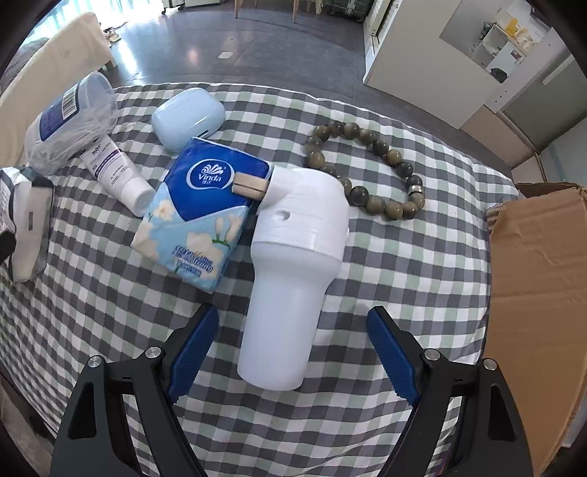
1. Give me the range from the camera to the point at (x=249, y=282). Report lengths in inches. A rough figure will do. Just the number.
5
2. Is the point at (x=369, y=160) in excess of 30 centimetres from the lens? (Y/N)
N
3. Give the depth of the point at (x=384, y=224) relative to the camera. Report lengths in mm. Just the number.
134
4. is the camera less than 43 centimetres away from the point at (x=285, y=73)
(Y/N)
N
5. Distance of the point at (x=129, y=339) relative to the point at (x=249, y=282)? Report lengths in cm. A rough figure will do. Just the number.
9
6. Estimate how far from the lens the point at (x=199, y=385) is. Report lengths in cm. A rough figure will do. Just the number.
10
